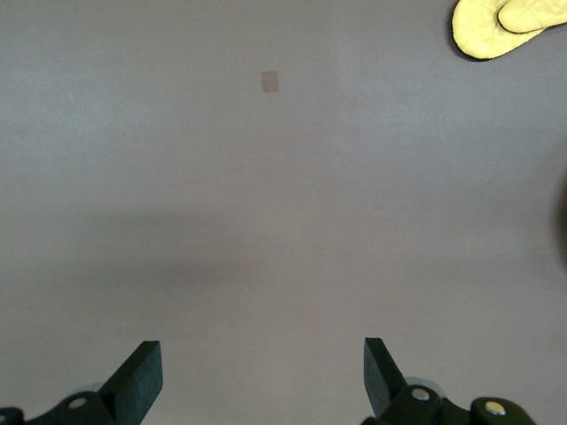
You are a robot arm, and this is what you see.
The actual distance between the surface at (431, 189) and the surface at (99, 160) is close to 51.1 centimeters.
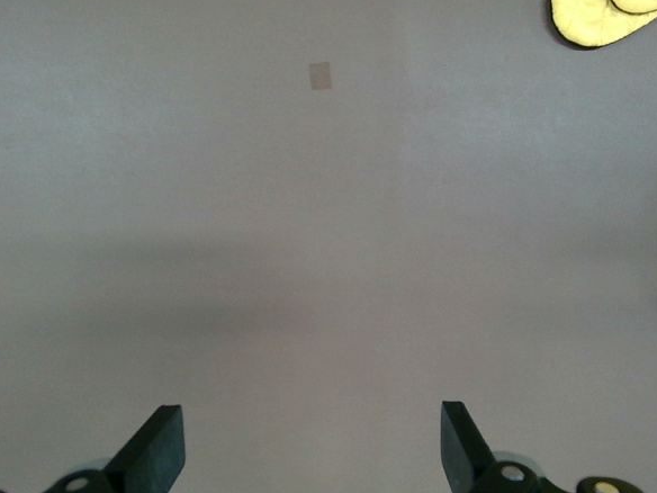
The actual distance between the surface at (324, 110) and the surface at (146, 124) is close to 21.0 centimeters.
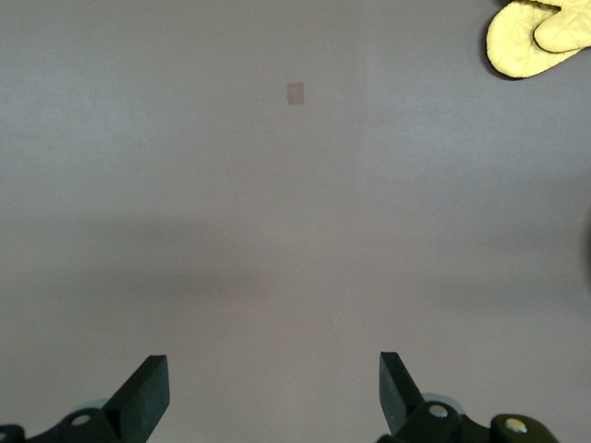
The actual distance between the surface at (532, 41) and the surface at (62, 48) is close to 64.0 centimeters.
